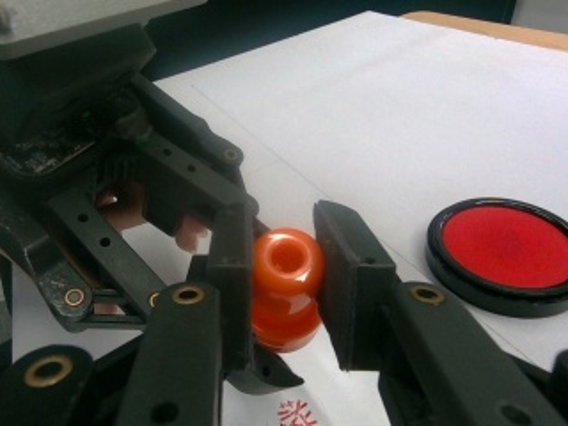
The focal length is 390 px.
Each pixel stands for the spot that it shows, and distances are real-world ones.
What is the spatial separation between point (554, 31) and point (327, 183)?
1.680 metres

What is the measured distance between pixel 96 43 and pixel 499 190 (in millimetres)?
231

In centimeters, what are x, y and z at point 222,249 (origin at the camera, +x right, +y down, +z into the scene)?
(-1.3, 0.8, 7.9)

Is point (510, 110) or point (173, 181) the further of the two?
point (510, 110)

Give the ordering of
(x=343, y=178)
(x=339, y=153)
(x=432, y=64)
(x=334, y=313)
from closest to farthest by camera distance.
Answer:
(x=334, y=313) < (x=343, y=178) < (x=339, y=153) < (x=432, y=64)

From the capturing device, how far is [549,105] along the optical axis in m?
0.311

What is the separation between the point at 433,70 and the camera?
38.5 centimetres

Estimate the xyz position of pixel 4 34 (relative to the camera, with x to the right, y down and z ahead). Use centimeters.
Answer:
(-6.2, -4.0, 7.9)

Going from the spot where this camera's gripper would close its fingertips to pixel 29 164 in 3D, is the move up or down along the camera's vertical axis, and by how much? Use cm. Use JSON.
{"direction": "up", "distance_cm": 2.2}

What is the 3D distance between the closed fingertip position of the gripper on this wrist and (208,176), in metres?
0.040

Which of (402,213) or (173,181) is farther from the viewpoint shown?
(402,213)

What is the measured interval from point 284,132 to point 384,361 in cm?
26.7

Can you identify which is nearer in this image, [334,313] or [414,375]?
[414,375]

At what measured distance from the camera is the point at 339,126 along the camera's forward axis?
1.059ft

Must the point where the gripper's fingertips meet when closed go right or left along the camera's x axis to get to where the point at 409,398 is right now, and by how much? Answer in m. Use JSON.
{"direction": "right", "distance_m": 0.023}

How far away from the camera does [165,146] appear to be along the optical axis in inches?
5.44

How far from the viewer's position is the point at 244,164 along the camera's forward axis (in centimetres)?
29.6

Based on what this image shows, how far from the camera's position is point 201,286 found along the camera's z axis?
0.071 metres

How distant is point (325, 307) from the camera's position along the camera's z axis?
93 mm

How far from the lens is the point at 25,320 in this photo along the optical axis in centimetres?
20.0

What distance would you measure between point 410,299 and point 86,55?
0.107 m

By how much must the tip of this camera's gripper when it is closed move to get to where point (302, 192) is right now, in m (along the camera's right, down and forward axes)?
(0.013, -0.020, 0.149)

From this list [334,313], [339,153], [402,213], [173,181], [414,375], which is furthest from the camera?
[339,153]

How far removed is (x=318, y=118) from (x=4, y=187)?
26.2 centimetres

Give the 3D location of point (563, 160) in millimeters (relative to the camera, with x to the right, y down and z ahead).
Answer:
(175, -33, 258)

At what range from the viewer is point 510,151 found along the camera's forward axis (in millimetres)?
272

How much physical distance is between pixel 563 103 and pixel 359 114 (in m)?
0.150
